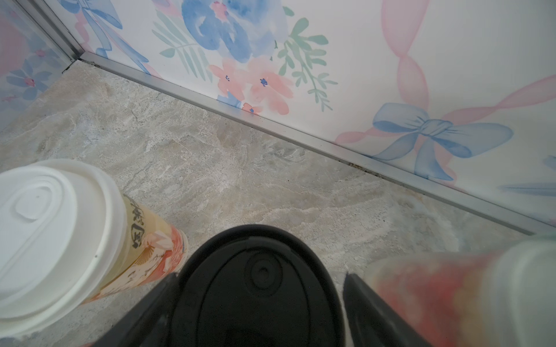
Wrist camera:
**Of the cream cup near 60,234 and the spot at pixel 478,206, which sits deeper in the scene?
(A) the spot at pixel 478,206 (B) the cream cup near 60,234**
A

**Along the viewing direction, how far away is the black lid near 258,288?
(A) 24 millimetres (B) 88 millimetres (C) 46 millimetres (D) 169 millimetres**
B

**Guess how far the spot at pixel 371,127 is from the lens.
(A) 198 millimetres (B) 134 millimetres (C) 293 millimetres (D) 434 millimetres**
C

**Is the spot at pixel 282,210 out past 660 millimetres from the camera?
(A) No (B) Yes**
A

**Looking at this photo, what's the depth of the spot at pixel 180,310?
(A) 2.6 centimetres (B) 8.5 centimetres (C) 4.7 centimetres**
B

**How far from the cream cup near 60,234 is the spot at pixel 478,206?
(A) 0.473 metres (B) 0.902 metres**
A

